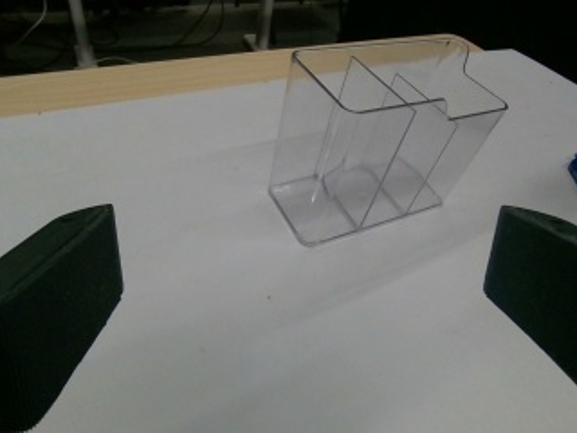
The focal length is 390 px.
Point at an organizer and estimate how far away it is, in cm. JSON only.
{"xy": [390, 118], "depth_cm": 19.0}
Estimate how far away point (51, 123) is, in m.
0.296
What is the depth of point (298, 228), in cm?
25.1
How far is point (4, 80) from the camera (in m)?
0.354
